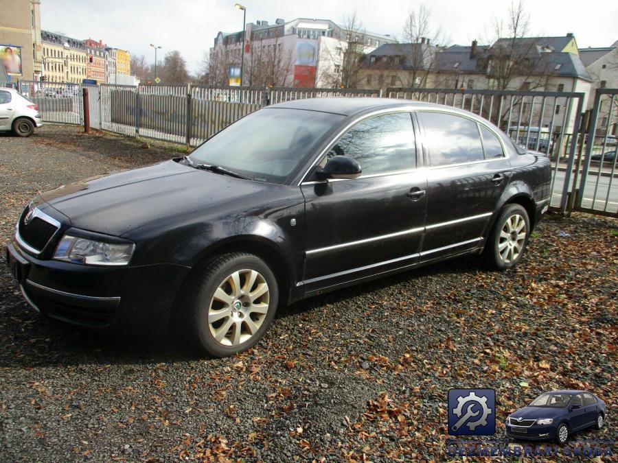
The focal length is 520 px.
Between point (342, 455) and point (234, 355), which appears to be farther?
point (234, 355)

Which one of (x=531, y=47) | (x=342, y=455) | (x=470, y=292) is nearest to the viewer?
(x=342, y=455)

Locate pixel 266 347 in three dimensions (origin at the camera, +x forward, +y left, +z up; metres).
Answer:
(3.71, 0.31, -0.83)

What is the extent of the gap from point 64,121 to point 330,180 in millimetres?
23817

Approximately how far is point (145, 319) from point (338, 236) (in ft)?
5.06

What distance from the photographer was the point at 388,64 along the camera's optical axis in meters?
55.1

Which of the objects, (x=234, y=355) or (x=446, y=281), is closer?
(x=234, y=355)

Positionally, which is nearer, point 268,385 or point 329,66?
point 268,385

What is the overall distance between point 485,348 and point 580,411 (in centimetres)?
97

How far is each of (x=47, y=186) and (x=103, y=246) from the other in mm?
7063

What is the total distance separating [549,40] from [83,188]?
53.2m

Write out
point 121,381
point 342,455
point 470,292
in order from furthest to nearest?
point 470,292 → point 121,381 → point 342,455

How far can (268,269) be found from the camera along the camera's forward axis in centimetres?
355

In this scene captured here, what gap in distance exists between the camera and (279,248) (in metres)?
3.59

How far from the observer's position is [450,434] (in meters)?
2.84

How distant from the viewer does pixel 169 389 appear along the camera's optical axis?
10.2 ft

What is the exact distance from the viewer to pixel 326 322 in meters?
4.16

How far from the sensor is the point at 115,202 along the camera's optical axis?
346 centimetres

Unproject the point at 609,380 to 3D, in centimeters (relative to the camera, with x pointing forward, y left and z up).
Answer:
(348, -202, -100)

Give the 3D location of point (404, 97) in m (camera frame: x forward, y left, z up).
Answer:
(9.90, -1.82, 2.57)

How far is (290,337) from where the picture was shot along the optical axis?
153 inches

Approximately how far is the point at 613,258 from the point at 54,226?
611cm

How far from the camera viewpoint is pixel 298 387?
3.21 meters
